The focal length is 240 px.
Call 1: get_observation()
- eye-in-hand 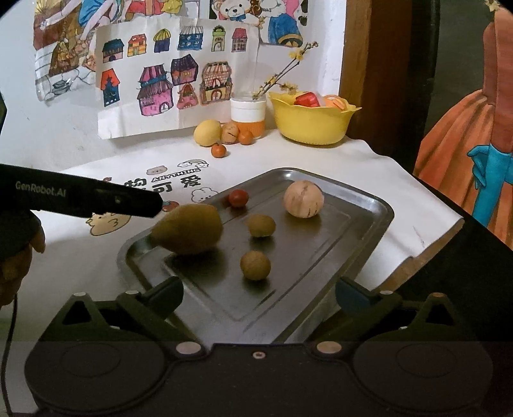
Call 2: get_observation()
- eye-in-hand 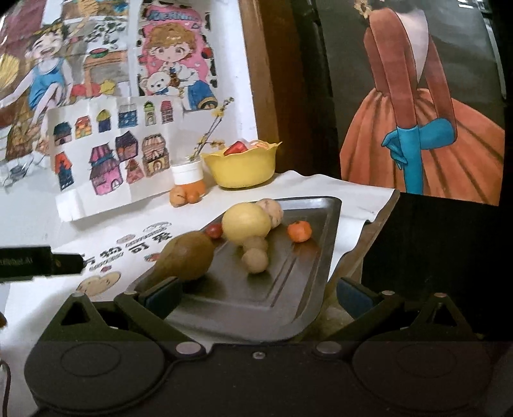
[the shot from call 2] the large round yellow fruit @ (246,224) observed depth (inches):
11.3
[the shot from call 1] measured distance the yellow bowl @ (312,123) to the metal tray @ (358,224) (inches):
10.5
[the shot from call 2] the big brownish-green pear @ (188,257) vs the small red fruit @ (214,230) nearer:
big brownish-green pear
